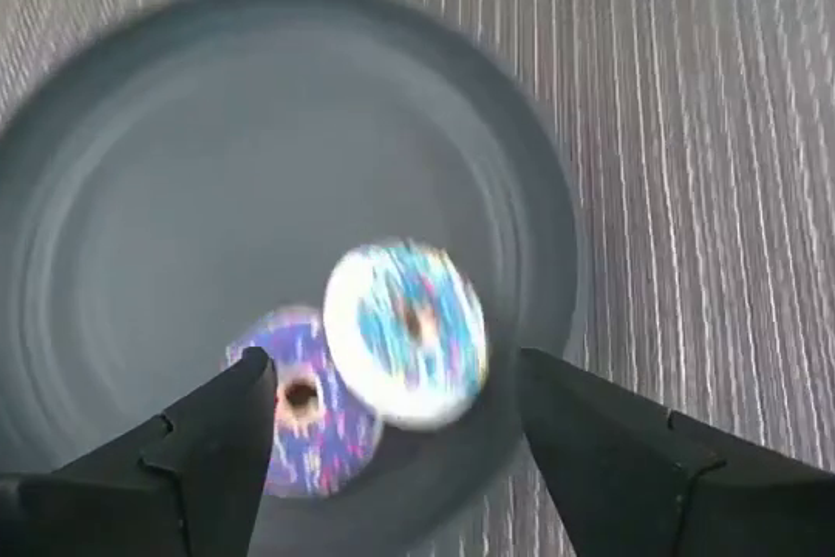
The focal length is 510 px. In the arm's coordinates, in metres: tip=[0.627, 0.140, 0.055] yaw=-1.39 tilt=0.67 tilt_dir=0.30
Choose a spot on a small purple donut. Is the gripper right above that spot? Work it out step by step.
Small purple donut: pixel (328, 430)
Spot straight below the gripper: (399, 381)
Offset right in the picture ≈ -0.018 m
Offset up in the picture ≈ -0.012 m
Picture right, in the arm's axes = (cos(yaw), sin(yaw)) = (cos(-1.39), sin(-1.39)) = (0.180, -0.984)
Picture up, in the arm's axes = (-sin(yaw), cos(yaw)) = (0.984, 0.180)
Move = offset right × picture right + offset up × picture up = -0.018 × (0.180, -0.984) + (-0.012) × (0.984, 0.180) = (-0.015, 0.016) m
New position = tip + move = (0.627, 0.140) + (-0.015, 0.016) = (0.612, 0.156) m
Length of the move = √((-0.015)² + 0.016²) = 0.022 m
Lined up (within 0.02 m)? 0.022 ≥ 0.02, so no
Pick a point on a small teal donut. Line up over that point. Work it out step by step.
Small teal donut: pixel (404, 324)
Spot straight below the gripper: (399, 381)
Offset right in the picture ≈ 0.003 m
Offset up in the picture ≈ 0.014 m
Picture right, in the arm's axes = (cos(yaw), sin(yaw)) = (cos(-1.39), sin(-1.39)) = (0.180, -0.984)
Picture up, in the arm's axes = (-sin(yaw), cos(yaw)) = (0.984, 0.180)
Move = offset right × picture right + offset up × picture up = 0.003 × (0.180, -0.984) + 0.014 × (0.984, 0.180) = (0.014, 0.000) m
New position = tip + move = (0.627, 0.140) + (0.014, 0.000) = (0.641, 0.140) m
Length of the move = √(0.014² + 0.000²) = 0.014 m
Lined up before the move (within 0.02 m)? 0.014 < 0.02, so yes
